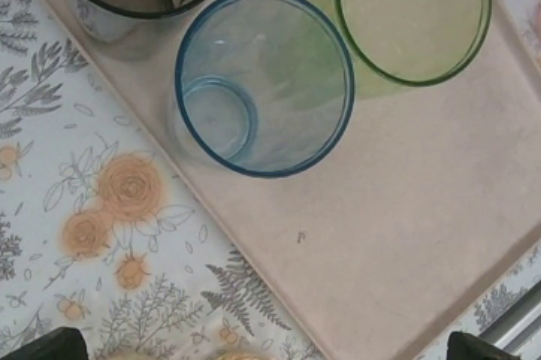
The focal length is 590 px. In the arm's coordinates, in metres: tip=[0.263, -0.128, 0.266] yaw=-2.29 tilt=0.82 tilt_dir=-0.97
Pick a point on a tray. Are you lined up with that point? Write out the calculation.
Tray: pixel (446, 181)
Going straight down, the gripper lands at: (169, 265)
Error right in the picture ≈ 0.210 m
Error up in the picture ≈ 0.060 m
Picture right, in the arm's axes = (cos(yaw), sin(yaw)) = (cos(-2.29), sin(-2.29)) = (-0.659, -0.752)
Picture up, in the arm's axes = (-sin(yaw), cos(yaw)) = (0.752, -0.659)
Move = error right × picture right + error up × picture up = 0.210 × (-0.659, -0.752) + 0.060 × (0.752, -0.659) = (-0.093, -0.197) m
Target = tip + move = (0.263, -0.128) + (-0.093, -0.197) = (0.170, -0.325) m
Distance to move = √((-0.093)² + (-0.197)²) = 0.218 m
Lined up (within 0.02 m)? 0.218 ≥ 0.02, so no
